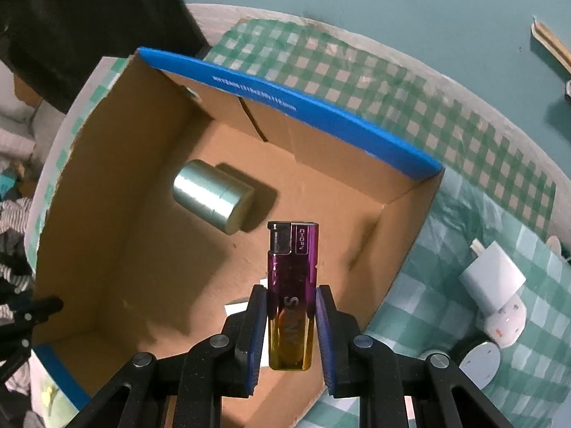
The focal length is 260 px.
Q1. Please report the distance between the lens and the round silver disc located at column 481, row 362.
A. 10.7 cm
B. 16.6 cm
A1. B. 16.6 cm

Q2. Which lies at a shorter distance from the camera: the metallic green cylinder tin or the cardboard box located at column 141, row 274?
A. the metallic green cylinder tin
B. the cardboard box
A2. A. the metallic green cylinder tin

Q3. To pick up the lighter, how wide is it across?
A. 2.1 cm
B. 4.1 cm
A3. A. 2.1 cm

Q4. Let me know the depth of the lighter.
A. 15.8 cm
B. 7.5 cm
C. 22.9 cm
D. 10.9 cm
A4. D. 10.9 cm

